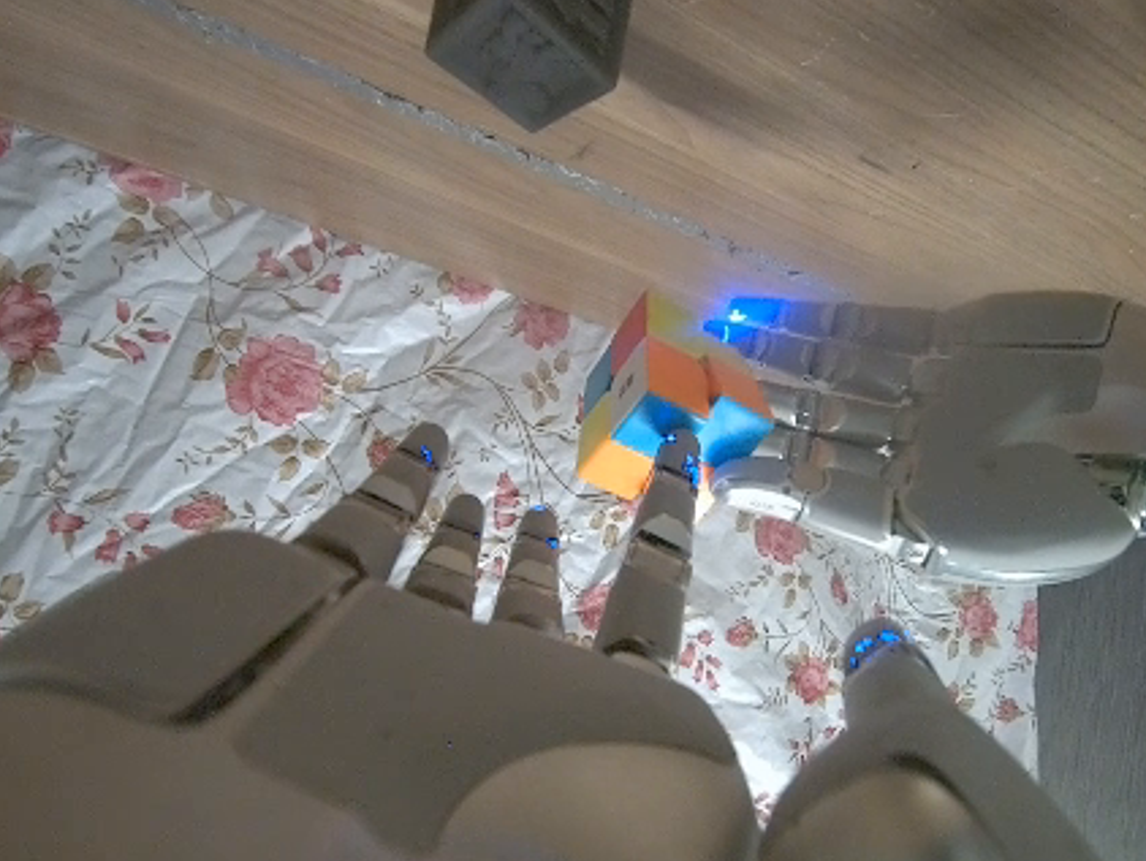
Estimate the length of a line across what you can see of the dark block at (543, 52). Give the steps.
Physical span ~ 7.2 cm
Endpoints: (427, 52), (623, 52)
Span in pixels = 623 - 427 = 196 px
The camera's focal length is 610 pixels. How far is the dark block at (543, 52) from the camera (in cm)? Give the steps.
Distance = focal length * physical span / span in pixels = 610 * 7.2 / 196 = 22.4 cm
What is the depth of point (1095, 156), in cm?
28.9
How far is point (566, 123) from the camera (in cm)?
34.3
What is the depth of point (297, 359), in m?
0.572
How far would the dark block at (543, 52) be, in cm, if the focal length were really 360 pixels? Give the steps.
Distance = focal length * physical span / span in pixels = 360 * 7.2 / 196 = 13.2 cm
